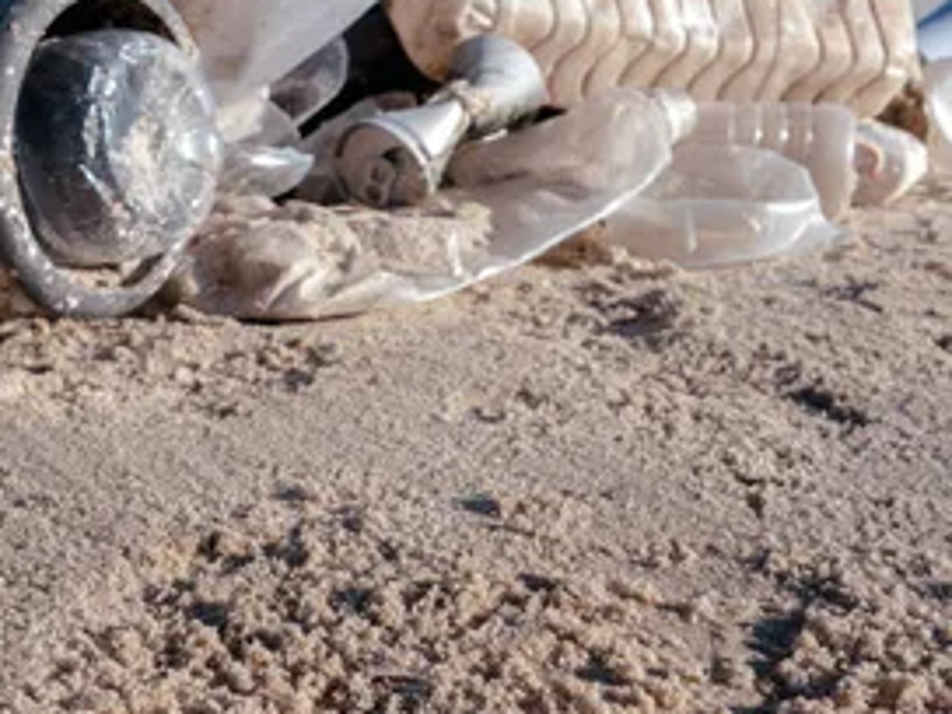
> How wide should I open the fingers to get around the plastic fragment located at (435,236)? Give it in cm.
9.2
